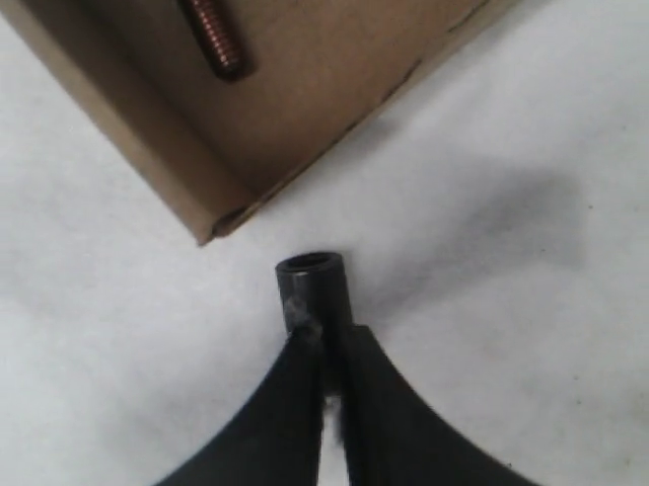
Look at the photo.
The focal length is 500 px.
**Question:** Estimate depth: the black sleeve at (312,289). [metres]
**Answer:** It's 0.124 m away.

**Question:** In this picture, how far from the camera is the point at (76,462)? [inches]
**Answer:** That's 5.6 in.

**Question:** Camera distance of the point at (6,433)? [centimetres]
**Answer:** The camera is 14.1 cm from the point at (6,433).

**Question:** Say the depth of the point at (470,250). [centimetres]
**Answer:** 14.3 cm from the camera.

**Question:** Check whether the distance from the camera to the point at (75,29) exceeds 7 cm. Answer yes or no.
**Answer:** yes

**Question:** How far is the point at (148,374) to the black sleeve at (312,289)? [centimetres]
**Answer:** The distance is about 5.6 cm.

